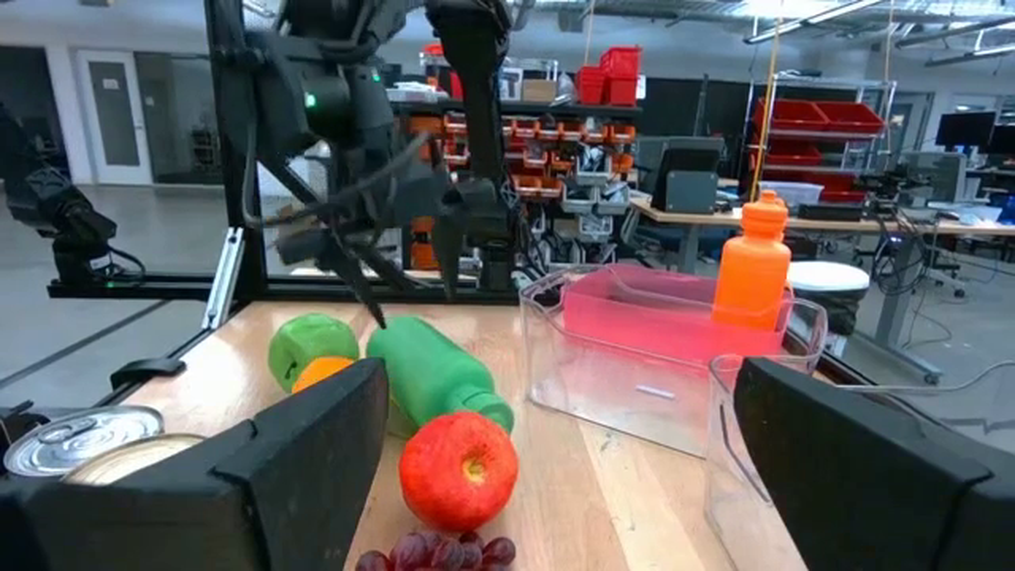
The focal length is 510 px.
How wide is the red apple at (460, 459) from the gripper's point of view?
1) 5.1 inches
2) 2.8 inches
2
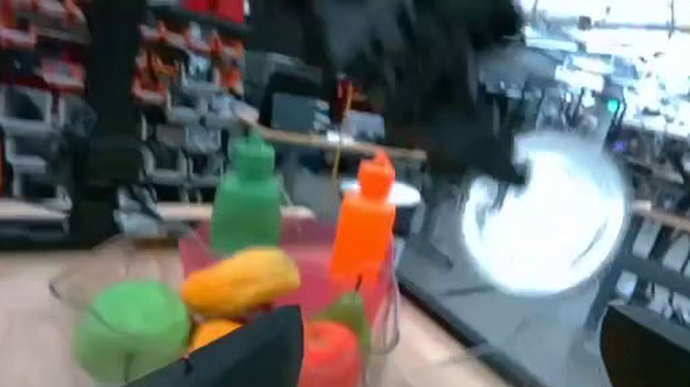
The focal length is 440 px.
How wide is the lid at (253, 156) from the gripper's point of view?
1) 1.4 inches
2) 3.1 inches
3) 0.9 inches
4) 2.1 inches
4
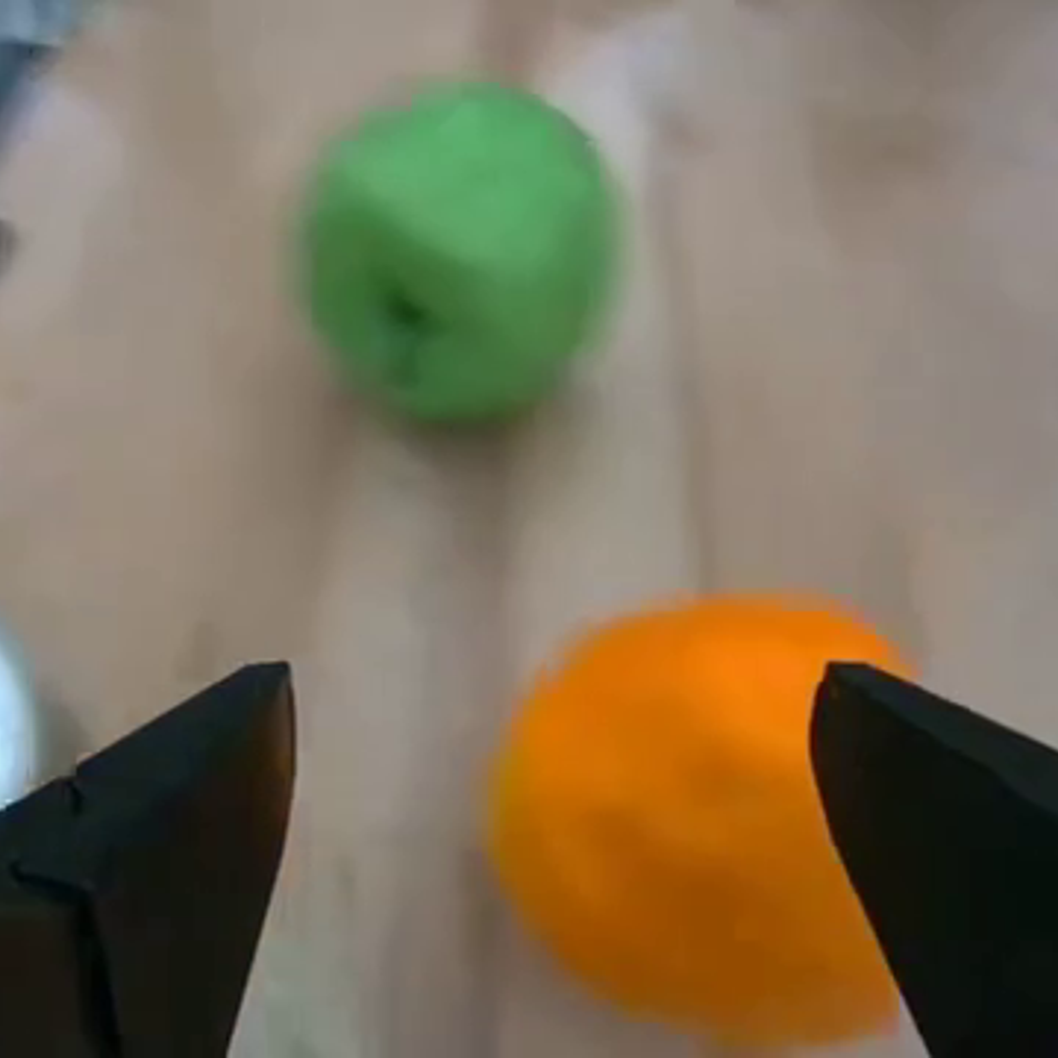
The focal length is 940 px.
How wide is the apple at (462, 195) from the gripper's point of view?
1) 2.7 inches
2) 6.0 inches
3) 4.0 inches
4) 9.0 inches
1
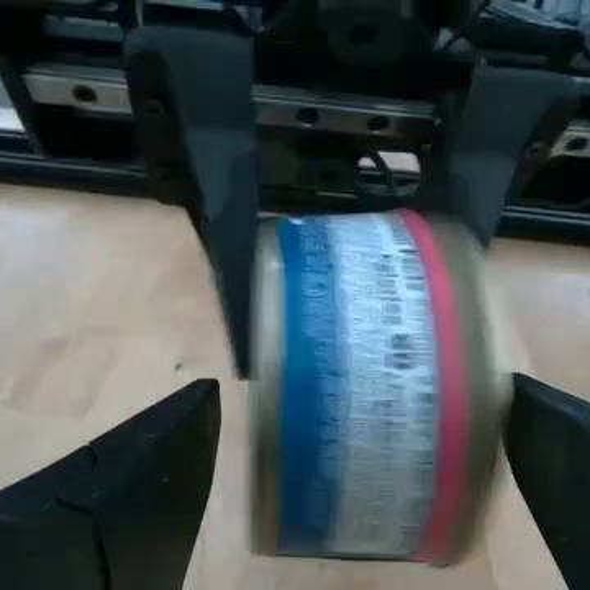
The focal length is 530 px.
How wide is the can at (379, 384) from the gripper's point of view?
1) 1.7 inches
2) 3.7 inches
1
